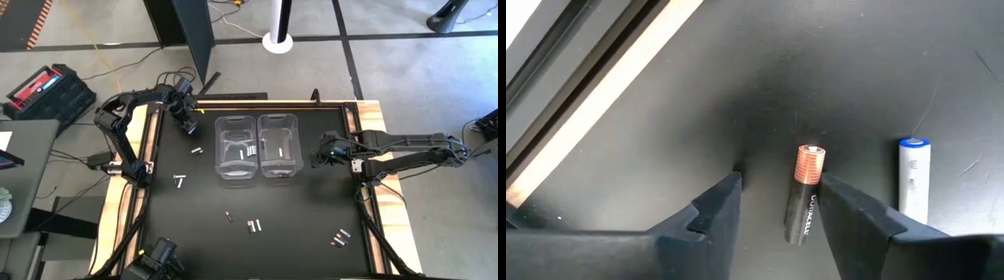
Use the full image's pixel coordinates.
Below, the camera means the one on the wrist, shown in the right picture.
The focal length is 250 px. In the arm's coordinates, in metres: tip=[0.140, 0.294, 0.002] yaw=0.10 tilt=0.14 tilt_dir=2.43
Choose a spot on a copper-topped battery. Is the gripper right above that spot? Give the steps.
Copper-topped battery: pixel (805, 194)
Spot straight below the gripper: (780, 186)
Error right in the picture ~ 0.010 m
Error up in the picture ~ 0.000 m
Picture right, in the arm's axes = (cos(yaw), sin(yaw)) = (cos(0.10), sin(0.10)) = (0.995, 0.100)
Picture up, in the arm's axes = (-sin(yaw), cos(yaw)) = (-0.100, 0.995)
Move = error right * picture right + error up * picture up = 0.010 * (0.995, 0.100) + 0.000 * (-0.100, 0.995) = (0.010, 0.001) m
New position = tip + move = (0.140, 0.294) + (0.010, 0.001) = (0.150, 0.295) m
Length of the move = sqrt(0.010**2 + 0.001**2) = 0.010 m
Lined up (within 0.02 m)? 0.010 < 0.02, so yes
